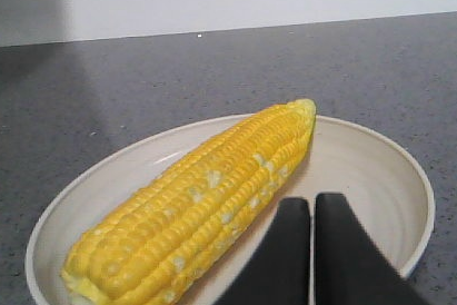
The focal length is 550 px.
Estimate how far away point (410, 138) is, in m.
0.377
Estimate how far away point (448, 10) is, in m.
0.665
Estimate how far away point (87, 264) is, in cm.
21.9
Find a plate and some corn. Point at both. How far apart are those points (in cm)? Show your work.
Plate: pixel (356, 161), depth ≈ 32.2 cm
Corn: pixel (128, 269), depth ≈ 21.8 cm
Gap across the image ≈ 10.3 cm
Depth gap = 32.2 - 21.8 = 10.4 cm
Distance = √(gap across the image² + depth gap²) = √(10.3² + 10.4²) = 14.6 cm
